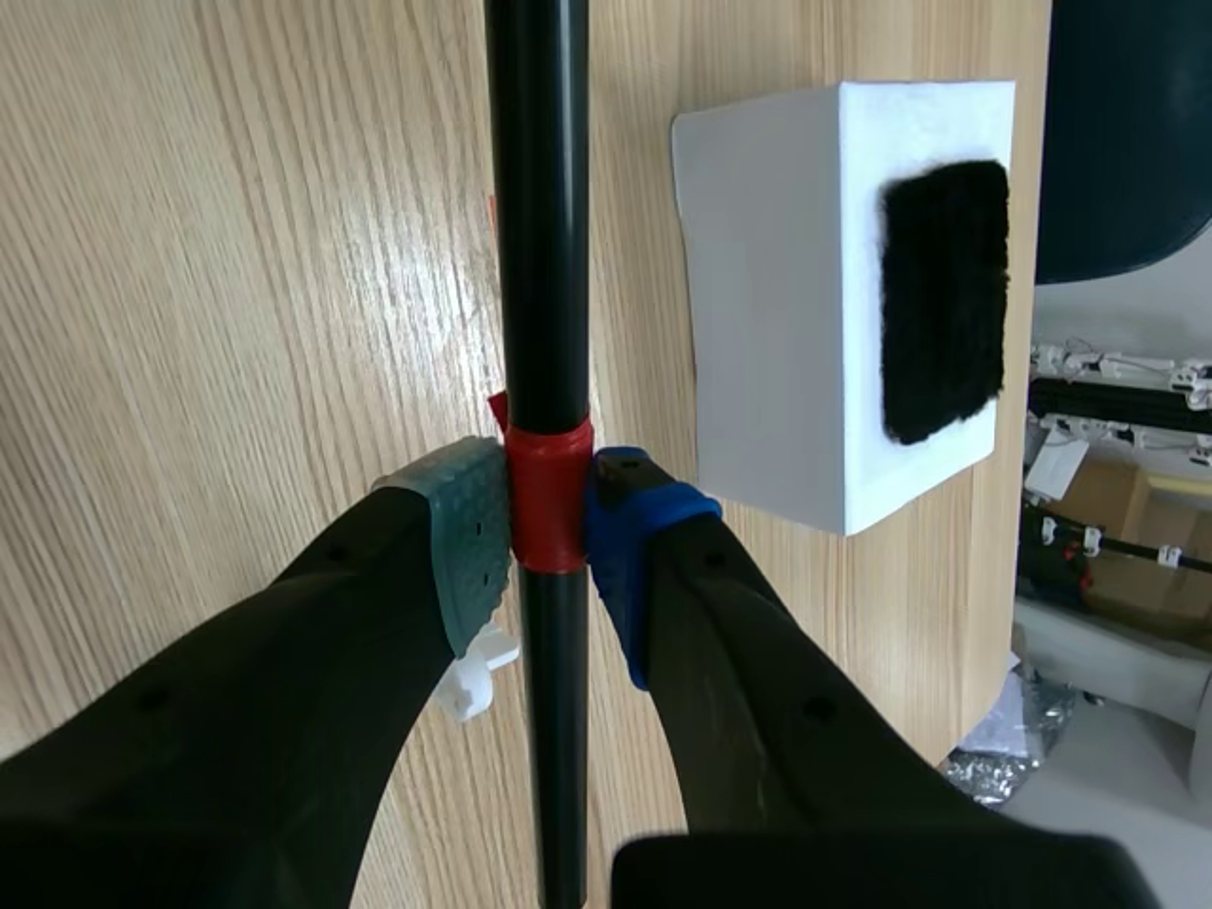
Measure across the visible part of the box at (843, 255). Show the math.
Real size ≈ 15.1 cm
Edges: (842, 84), (847, 533)
Size in the image = sqrt((847 - 842)^2 + (533 - 84)^2) = 449 px
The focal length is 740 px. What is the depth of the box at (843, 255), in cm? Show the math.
Depth = focal length * real size / size in the image = 740 * 15.1 / 449 = 24.9 cm
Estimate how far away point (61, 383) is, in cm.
18.3
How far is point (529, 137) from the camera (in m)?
0.09
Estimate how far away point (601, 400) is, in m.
0.29
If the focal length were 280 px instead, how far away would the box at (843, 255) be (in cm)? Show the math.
Depth = focal length * real size / size in the image = 280 * 15.1 / 449 = 9.4 cm
